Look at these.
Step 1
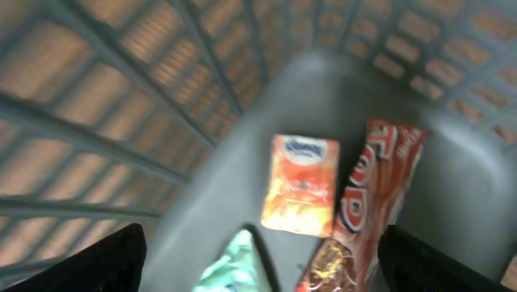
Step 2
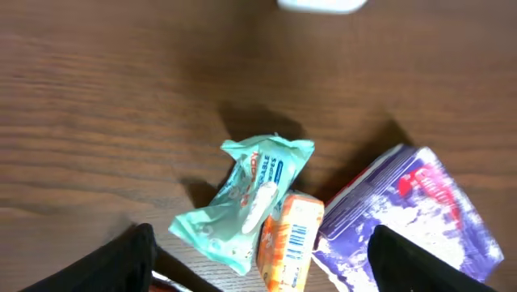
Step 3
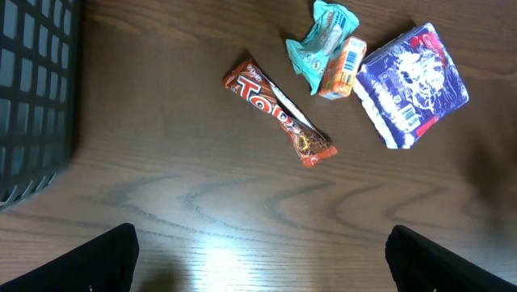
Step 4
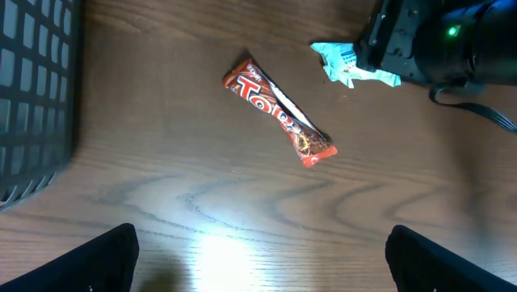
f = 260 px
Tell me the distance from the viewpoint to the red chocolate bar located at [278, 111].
Around 0.330 m.
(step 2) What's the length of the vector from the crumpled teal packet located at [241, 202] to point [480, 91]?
Looks like 0.279 m.
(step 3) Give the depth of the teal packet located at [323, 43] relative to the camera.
The depth is 0.337 m.
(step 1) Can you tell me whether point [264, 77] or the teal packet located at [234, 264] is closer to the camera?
The teal packet located at [234, 264], by the look of it.
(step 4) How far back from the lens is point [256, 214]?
That's 0.371 m.
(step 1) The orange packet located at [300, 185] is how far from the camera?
Estimated at 0.202 m.
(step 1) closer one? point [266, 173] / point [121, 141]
Should be point [121, 141].
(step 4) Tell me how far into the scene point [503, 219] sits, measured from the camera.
0.442 m.
